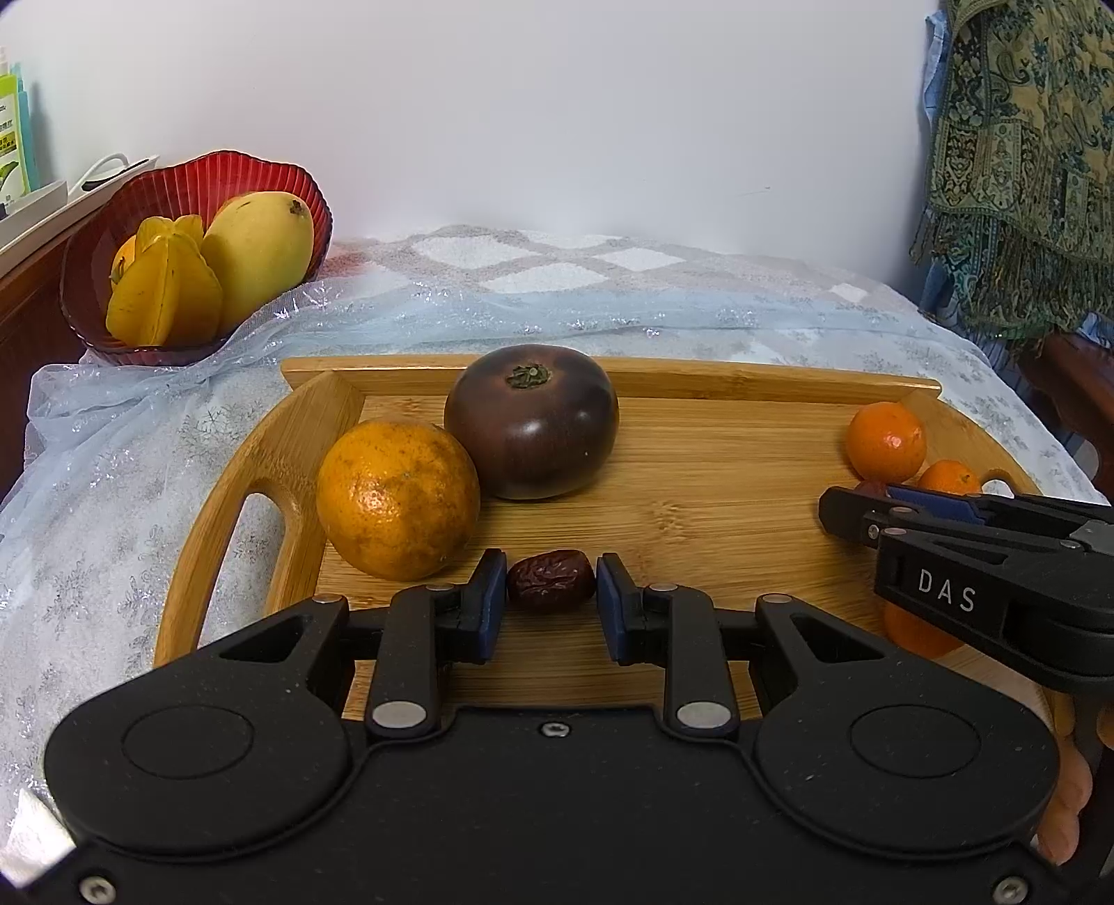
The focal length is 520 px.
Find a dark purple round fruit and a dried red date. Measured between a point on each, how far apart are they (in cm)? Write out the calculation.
Dark purple round fruit: pixel (533, 422), depth ≈ 17.8 cm
Dried red date: pixel (551, 590), depth ≈ 15.8 cm
Gap across the image ≈ 5.4 cm
Depth gap = 17.8 − 15.8 = 2.0 cm
Total distance = √(gap across the image² + depth gap²) = √(5.4² + 2.0²) = 5.8 cm
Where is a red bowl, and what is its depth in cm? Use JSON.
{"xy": [230, 178], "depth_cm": 33.4}
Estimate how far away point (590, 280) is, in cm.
40.2
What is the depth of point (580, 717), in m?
0.061
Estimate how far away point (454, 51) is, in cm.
40.1
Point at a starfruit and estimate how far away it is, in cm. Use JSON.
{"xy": [164, 289], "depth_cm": 22.4}
